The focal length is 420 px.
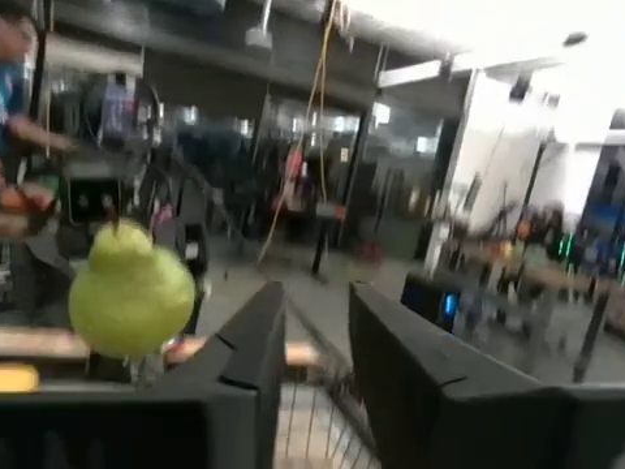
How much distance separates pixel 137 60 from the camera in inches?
146.31

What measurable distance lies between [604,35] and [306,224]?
9.858 ft

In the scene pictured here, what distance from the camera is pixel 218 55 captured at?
394.8 cm

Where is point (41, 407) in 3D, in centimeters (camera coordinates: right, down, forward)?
(-2.2, 1.4, 3.3)

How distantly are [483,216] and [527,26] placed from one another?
1.652 m

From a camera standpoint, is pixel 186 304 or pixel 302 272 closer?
pixel 186 304

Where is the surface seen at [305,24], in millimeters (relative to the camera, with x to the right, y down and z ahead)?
(-75, -2084, 4178)

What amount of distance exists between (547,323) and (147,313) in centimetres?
316.4

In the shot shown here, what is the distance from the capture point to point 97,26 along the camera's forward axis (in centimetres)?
355.6

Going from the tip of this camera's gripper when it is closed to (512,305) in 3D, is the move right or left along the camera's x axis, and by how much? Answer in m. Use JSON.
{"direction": "right", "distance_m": 1.387}

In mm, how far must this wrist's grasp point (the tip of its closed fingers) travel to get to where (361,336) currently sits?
16

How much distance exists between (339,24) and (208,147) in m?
1.795

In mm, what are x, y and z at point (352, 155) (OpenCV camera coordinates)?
(417, -845, 4583)

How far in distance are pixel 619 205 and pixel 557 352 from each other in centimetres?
146.6

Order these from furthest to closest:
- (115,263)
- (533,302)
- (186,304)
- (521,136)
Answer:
1. (521,136)
2. (533,302)
3. (186,304)
4. (115,263)

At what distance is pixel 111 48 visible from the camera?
361.9cm

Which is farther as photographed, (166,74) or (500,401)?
(166,74)

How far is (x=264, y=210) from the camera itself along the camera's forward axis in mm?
4219

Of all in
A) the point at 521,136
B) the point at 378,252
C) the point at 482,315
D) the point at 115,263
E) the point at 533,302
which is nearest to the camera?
the point at 115,263

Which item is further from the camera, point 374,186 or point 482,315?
point 374,186

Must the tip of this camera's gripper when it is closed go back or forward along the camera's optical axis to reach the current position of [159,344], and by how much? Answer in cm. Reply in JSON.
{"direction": "forward", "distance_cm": 15.4}

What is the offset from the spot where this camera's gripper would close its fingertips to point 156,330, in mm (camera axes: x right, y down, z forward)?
(-99, 41, 145)

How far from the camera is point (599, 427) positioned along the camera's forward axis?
38mm

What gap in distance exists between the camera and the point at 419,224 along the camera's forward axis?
188.27 inches

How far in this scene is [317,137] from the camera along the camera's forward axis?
14.542 ft

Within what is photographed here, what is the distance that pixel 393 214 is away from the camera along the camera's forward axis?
4.778 metres

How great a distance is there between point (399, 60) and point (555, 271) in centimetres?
270.5
